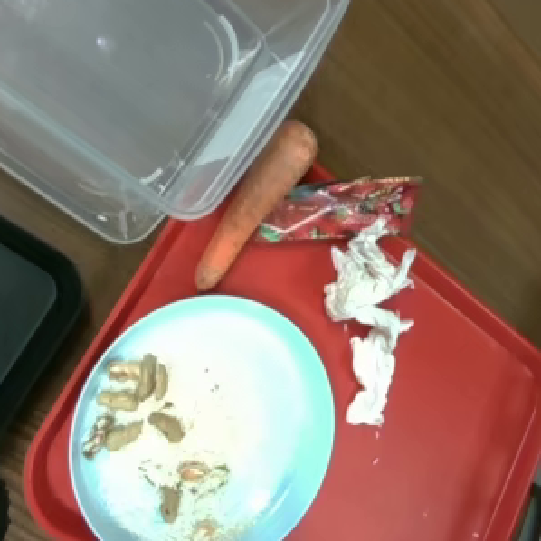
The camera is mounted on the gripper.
The red wrapper near (326,210) is the target; the vertical direction the pale blue plate near (201,321) needs to travel in the image is up.
Carrying the white tissue near (370,279) to the pale blue plate near (201,321) means a horizontal move to the left in the frame.
The horizontal direction the pale blue plate near (201,321) must move in the image to reach the large red serving tray near (402,534) is right.
To reach the pale blue plate near (201,321), the red wrapper near (326,210) would have to move horizontally in the image, toward the left.
The answer for where the white tissue near (370,279) is vertically in the image relative to the large red serving tray near (402,534) is up.
